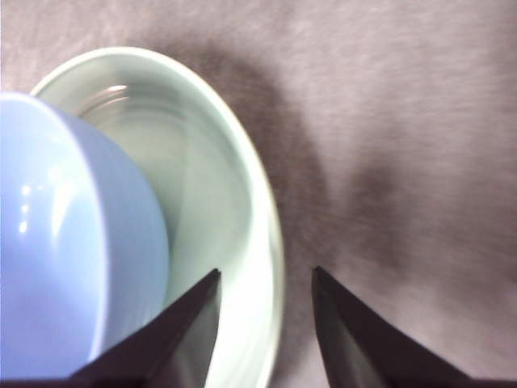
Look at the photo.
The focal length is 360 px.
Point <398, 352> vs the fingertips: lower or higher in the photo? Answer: lower
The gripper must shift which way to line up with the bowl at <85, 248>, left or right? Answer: left
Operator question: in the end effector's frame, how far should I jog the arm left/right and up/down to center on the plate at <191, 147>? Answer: 3.7 centimeters left, then 2.9 centimeters up
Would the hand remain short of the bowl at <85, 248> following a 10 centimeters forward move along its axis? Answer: no
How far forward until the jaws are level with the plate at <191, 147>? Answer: roughly 6.8 centimeters
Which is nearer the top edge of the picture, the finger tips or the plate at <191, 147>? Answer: the plate at <191, 147>
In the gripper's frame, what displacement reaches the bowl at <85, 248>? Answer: 9.2 centimeters left, then 2.2 centimeters down, then 6.0 centimeters forward
